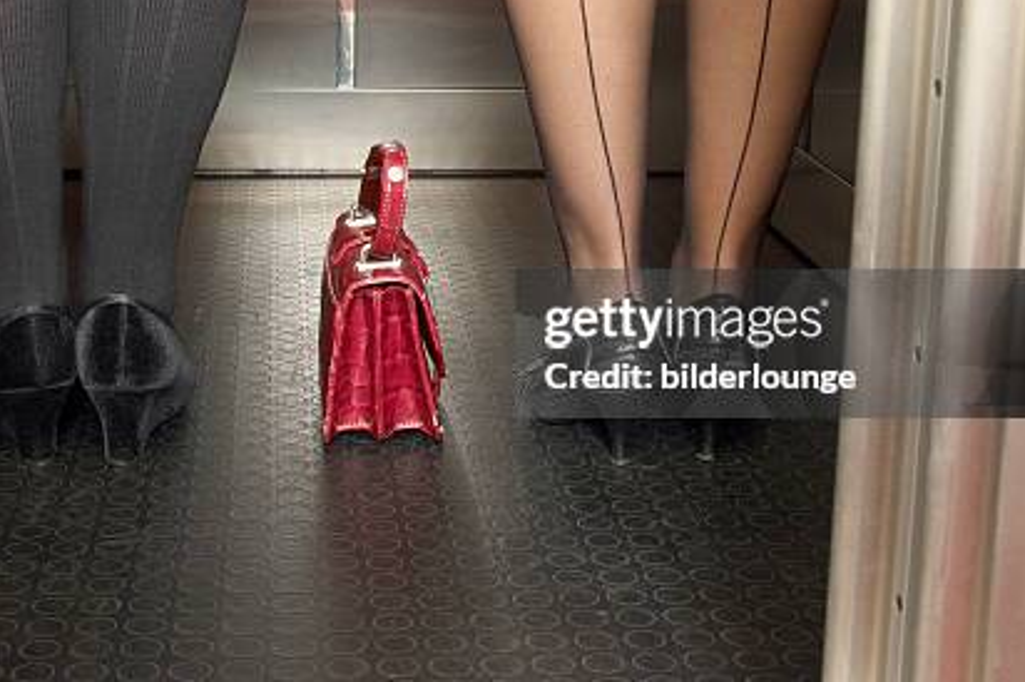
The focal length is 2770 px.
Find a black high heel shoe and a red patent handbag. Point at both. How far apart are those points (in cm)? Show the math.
Black high heel shoe: at (130, 372), depth ≈ 202.4 cm
Red patent handbag: at (379, 314), depth ≈ 205.4 cm
Offset across the image ≈ 18.6 cm
Depth offset = 205.4 − 202.4 = 3.0 cm
Total distance = √(offset across the image² + depth offset²) = √(18.6² + 3.0²) = 18.8 cm
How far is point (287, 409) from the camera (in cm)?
213.5
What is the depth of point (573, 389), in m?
2.116
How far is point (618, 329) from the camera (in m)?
2.009
